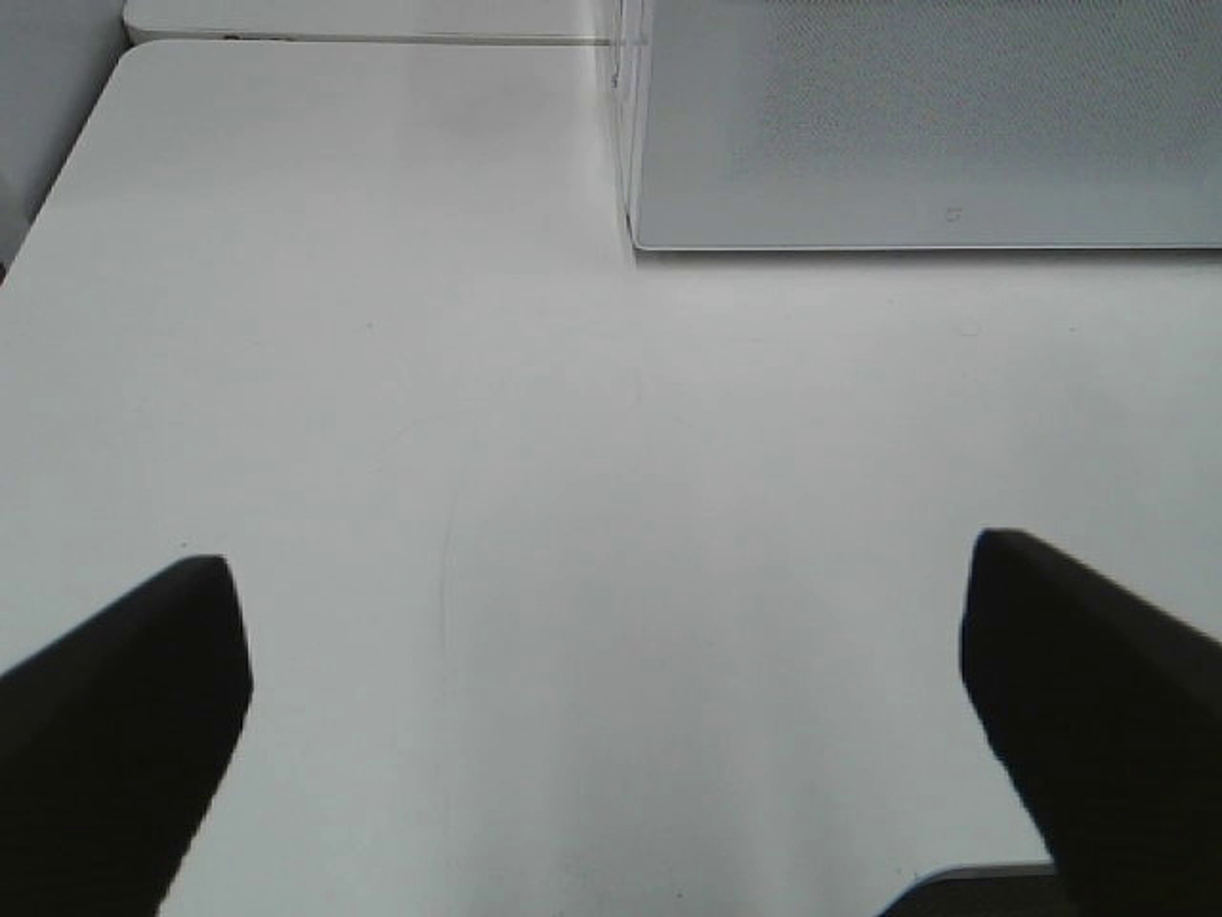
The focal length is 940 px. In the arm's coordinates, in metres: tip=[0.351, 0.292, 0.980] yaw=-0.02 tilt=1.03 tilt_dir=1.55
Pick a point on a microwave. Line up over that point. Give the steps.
Microwave: pixel (783, 123)
Spot straight below the gripper: below the picture
Gap right in the picture ≈ 0.093 m
Gap up in the picture ≈ 0.356 m
Picture right, in the arm's axes = (cos(yaw), sin(yaw)) = (cos(-0.02), sin(-0.02)) = (1.000, -0.020)
Picture up, in the arm's axes = (-sin(yaw), cos(yaw)) = (0.020, 1.000)
Move = gap right * picture right + gap up * picture up = 0.093 * (1.000, -0.020) + 0.356 * (0.020, 1.000) = (0.100, 0.354) m
New position = tip + move = (0.351, 0.292) + (0.100, 0.354) = (0.451, 0.646) m
Length of the move = sqrt(0.100^2 + 0.354^2) = 0.368 m
Lined up to begin with (within 0.02 m)? 0.368 >= 0.02, so no
